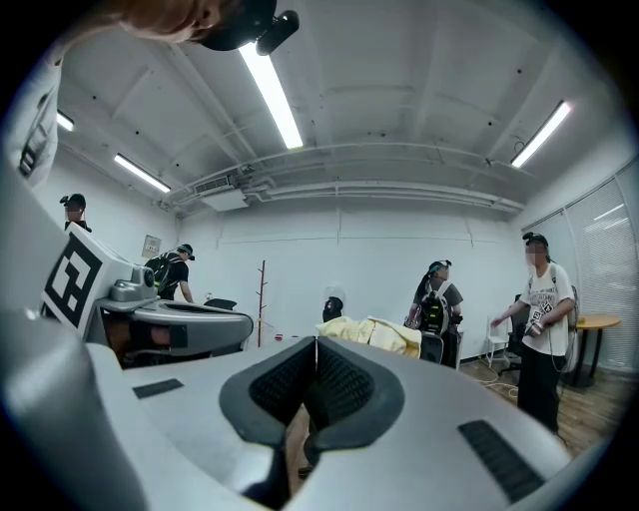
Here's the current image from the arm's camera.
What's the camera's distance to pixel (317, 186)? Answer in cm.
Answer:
Roughly 203.5 centimetres.
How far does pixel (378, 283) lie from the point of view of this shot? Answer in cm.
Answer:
Roughly 215.2 centimetres.
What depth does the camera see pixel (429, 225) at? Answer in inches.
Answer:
It's about 85.9 inches away.
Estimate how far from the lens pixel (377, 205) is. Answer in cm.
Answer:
Estimated at 241.9 centimetres.
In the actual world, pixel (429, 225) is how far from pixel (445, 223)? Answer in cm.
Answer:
It's about 33.4 centimetres.
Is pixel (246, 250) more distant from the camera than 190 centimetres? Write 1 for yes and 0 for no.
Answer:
1
